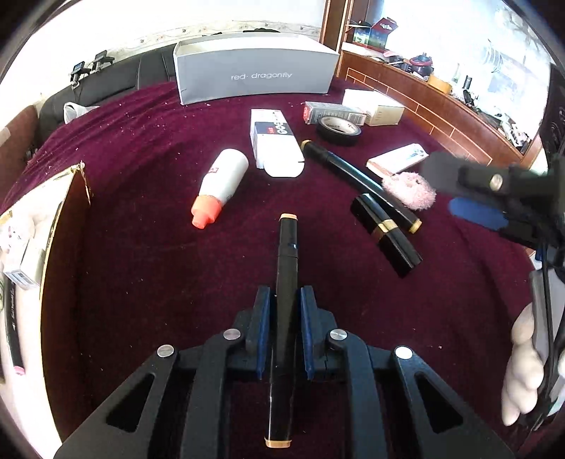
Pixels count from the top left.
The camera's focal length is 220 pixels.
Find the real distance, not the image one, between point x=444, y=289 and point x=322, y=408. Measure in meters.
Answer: 0.132
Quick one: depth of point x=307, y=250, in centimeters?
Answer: 15.0
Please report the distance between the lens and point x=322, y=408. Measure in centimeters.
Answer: 9.0
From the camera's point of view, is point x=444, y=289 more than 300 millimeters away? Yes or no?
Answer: No.
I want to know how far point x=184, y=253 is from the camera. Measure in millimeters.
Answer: 138
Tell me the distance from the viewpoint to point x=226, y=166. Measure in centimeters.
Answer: 15.7
